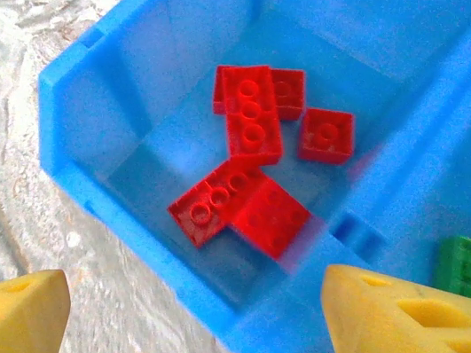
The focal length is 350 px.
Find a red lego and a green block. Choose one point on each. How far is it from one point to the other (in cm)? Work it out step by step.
Red lego: pixel (327, 130), depth: about 23.7 cm
Green block: pixel (455, 259), depth: about 20.3 cm
Gap across the image: about 10.0 cm
Depth gap = 23.7 - 20.3 = 3.4 cm
Distance = sqrt(gap across the image^2 + depth gap^2) = sqrt(10.0^2 + 3.4^2) = 10.6 cm
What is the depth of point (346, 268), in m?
0.086
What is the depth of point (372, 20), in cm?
24.1
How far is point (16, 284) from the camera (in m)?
0.081
